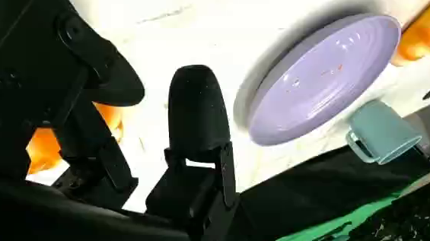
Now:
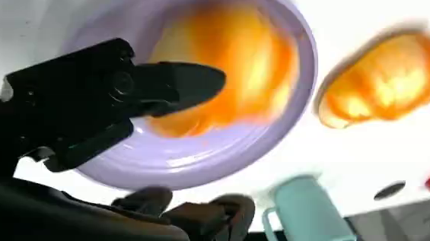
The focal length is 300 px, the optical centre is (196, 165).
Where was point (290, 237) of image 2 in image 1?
[370, 148]
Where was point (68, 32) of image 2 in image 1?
[262, 67]
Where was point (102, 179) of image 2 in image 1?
[263, 142]
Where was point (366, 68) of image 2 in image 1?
[428, 24]
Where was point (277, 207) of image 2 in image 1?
[355, 129]
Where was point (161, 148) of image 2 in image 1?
[291, 112]
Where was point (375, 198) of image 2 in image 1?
[424, 99]
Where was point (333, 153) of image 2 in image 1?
[394, 78]
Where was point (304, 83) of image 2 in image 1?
[387, 49]
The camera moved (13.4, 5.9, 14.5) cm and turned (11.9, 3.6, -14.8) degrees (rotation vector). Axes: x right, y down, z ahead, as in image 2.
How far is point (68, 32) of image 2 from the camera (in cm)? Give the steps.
Match in image 1: (262, 67)
Lens distortion: small
With the camera's turn undone = (262, 67) rotated by (-11.9, -3.6, 14.8) degrees = (254, 149)
Parallax in x = 254 - 68 = 186 px
Pixels from centre = 254 - 196 = 58 px
Depth = (focal length × move right - pixels from centre × move ahead) / parallax = (300 × 13.4 - 58 × 14.5) / 186 = (4020 - 841) / 186 = 3179 / 186 = 17.1 cm
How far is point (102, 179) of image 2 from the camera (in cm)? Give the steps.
Match in image 1: (263, 142)
Lens distortion: small
With the camera's turn undone = (263, 142) rotated by (-11.9, -3.6, 14.8) degrees = (240, 219)
Parallax in x = 240 - 102 = 138 px
Pixels from centre = 240 - 196 = 44 px
Depth = (focal length × move right - pixels from centre × move ahead) / parallax = (300 × 13.4 - 44 × 14.5) / 138 = (4020 - 638) / 138 = 3382 / 138 = 24.5 cm
